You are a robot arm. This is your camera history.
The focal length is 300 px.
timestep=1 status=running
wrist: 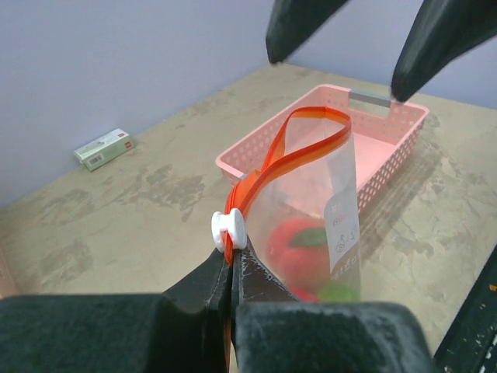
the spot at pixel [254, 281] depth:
8.6cm.
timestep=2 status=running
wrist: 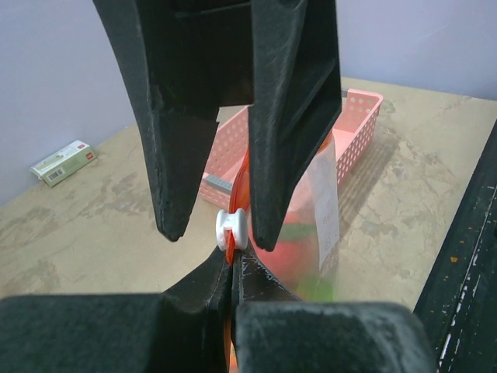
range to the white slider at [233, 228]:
11.0cm.
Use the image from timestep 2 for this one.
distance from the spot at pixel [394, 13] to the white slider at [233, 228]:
70.9cm.
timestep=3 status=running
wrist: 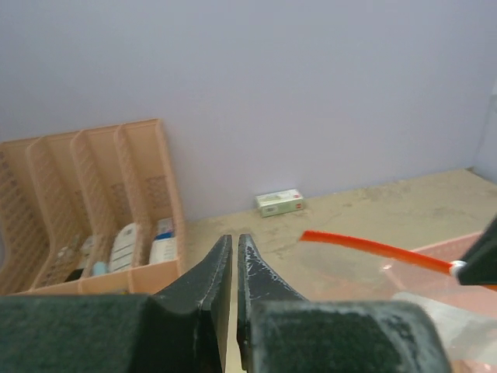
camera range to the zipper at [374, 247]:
28.7cm.
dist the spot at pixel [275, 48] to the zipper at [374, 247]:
51.6cm.
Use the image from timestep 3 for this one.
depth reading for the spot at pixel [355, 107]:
74.7cm.
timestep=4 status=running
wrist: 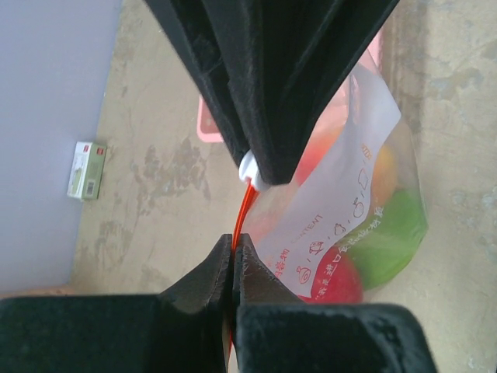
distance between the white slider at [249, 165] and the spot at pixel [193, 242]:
38.1cm.
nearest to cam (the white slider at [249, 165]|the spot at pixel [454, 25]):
The white slider at [249, 165].
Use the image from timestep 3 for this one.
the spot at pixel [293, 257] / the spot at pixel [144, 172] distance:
39.4cm.
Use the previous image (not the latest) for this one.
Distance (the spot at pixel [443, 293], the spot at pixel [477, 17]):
64.9cm.
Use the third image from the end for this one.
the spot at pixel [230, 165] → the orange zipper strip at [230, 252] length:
43.8cm.
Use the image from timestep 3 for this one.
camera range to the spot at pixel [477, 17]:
70.6cm.
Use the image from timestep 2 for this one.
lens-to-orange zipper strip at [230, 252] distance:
11.1cm.
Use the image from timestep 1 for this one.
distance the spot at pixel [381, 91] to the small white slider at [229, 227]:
71.6cm.
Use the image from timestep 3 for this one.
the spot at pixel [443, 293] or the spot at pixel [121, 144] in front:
The spot at pixel [443, 293].
